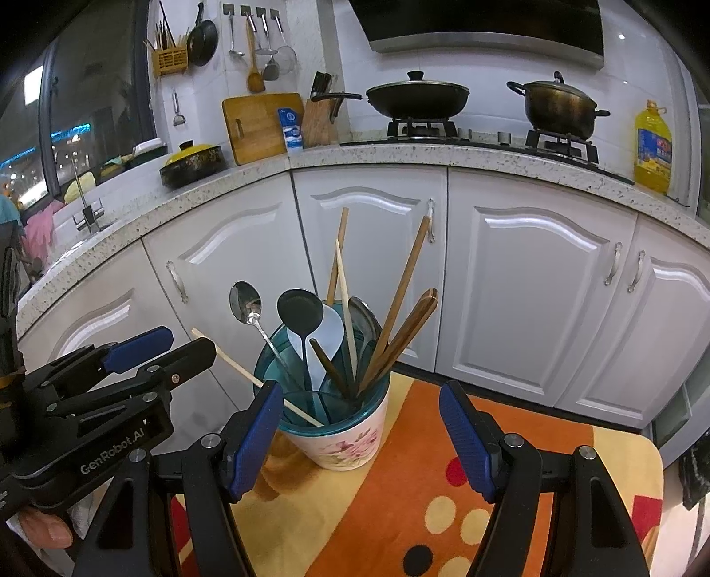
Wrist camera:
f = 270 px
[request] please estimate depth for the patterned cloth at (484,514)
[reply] Approximately 19.7 centimetres
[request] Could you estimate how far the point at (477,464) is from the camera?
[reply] Approximately 7.4 centimetres
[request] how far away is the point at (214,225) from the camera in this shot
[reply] Approximately 55.5 centimetres
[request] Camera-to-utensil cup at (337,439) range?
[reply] Approximately 19.2 centimetres
